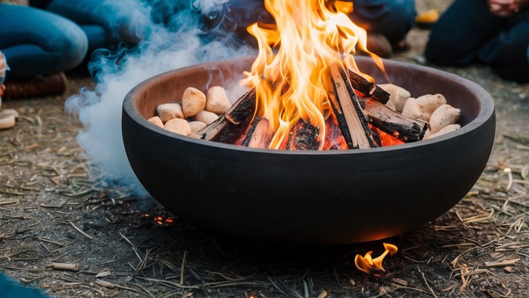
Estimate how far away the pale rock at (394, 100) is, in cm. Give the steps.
Opposite edges: (378, 85), (406, 101)
True size ~ 13.4 cm
Size in pixels = sqrt((406 - 378)**2 + (101 - 85)**2) = 32 px
Focal length ~ 640 px
Distance = focal length * true size / size in pixels = 640 * 13.4 / 32 = 268.0 cm
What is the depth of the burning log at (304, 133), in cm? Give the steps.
Opposite edges: (288, 134), (318, 134)
True size ~ 10.2 cm
Size in pixels = 318 - 288 = 30 px
Distance = focal length * true size / size in pixels = 640 * 10.2 / 30 = 217.6 cm
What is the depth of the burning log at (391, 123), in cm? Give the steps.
Opposite edges: (363, 109), (423, 136)
True size ~ 23.7 cm
Size in pixels = sqrt((423 - 363)**2 + (136 - 109)**2) = 66 px
Distance = focal length * true size / size in pixels = 640 * 23.7 / 66 = 229.8 cm
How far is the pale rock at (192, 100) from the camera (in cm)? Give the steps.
Opposite edges: (192, 87), (192, 117)
True size ~ 12.3 cm
Size in pixels = 117 - 87 = 30 px
Distance = focal length * true size / size in pixels = 640 * 12.3 / 30 = 262.4 cm
